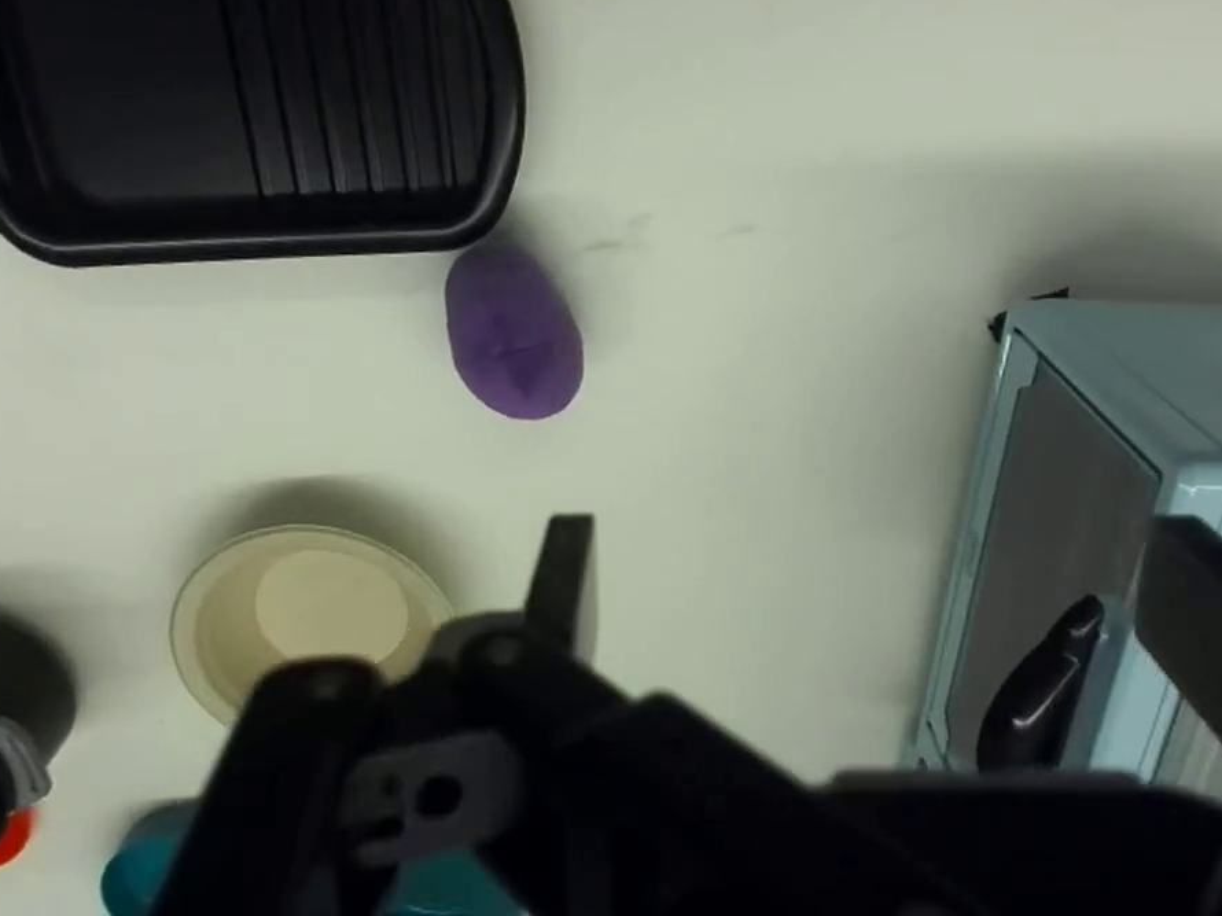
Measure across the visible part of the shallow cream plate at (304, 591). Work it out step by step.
Real size ≈ 14.6 cm
Edge pixels: (172, 646), (429, 579)
Size in the image = √((429 − 172)² + (646 − 579)²) = 266 px
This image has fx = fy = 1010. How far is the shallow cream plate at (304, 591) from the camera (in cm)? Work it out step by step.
Depth = focal length × real size / size in the image = 1010 × 14.6 / 266 = 55.4 cm
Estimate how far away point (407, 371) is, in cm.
53.0
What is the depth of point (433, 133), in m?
0.474
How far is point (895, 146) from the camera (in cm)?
49.1
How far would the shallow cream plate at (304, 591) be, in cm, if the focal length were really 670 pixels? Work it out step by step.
Depth = focal length × real size / size in the image = 670 × 14.6 / 266 = 36.8 cm
